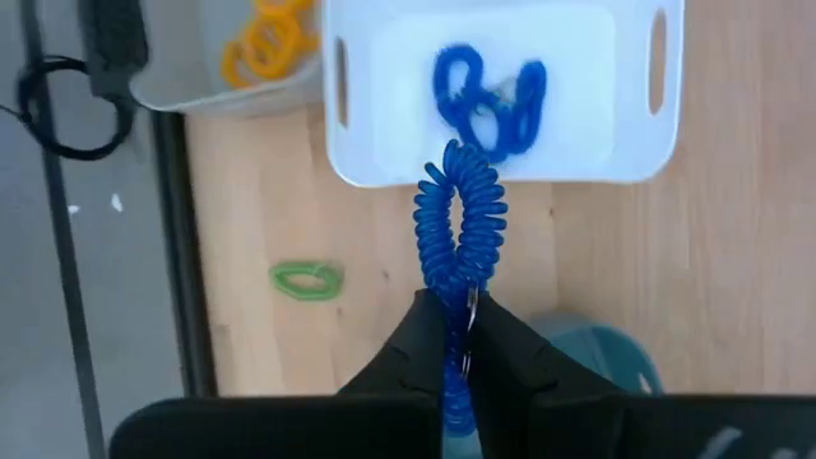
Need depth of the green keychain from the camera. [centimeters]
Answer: 33.4
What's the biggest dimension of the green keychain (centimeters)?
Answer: 5.8
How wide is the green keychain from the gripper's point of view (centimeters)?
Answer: 3.0
